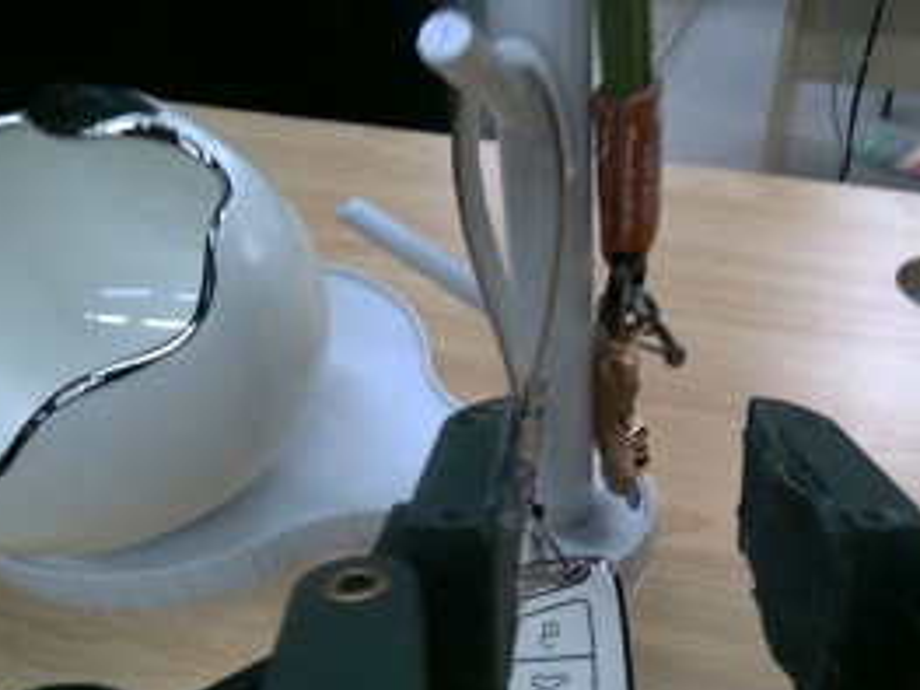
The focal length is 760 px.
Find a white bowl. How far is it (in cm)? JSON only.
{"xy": [82, 288], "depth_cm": 24.8}
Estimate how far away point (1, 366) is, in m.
0.247
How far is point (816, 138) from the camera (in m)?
1.861
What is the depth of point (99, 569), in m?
0.220
